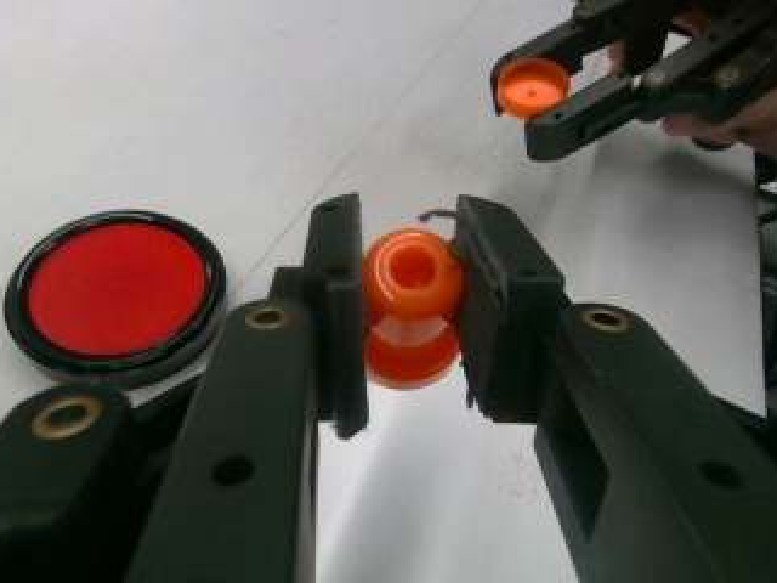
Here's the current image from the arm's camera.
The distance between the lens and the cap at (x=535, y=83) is 0.206 m.
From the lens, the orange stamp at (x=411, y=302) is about 0.097 m away.
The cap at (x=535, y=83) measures 0.029 m across.
